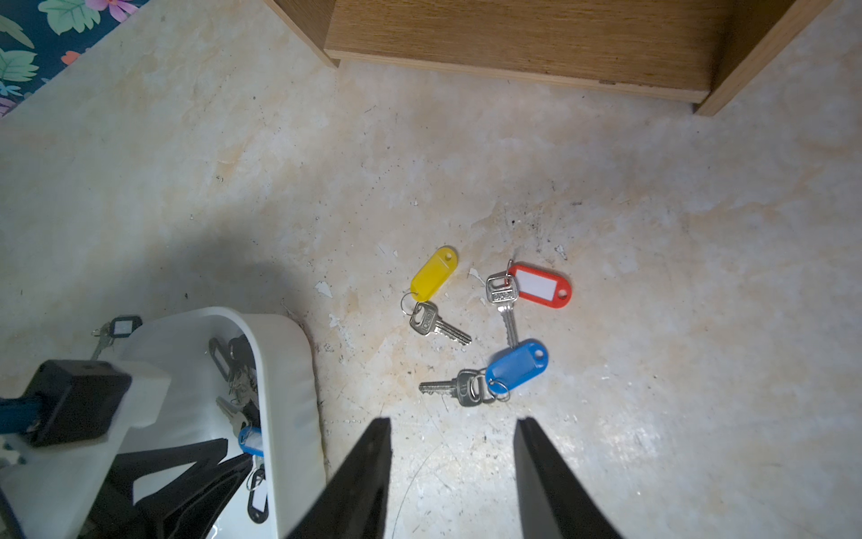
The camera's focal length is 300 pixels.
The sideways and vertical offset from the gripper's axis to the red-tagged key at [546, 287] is 3in right and 1in down.
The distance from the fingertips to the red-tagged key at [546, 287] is 6in.
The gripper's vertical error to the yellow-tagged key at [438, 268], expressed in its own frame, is 1in down.
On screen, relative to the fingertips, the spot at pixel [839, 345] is higher.
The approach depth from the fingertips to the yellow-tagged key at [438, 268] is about 6in.
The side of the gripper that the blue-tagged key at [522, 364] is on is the right.
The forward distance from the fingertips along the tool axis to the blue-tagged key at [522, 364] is 4in.
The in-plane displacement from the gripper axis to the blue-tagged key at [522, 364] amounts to 2in right and 3in down.
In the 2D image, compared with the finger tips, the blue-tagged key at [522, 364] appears higher.
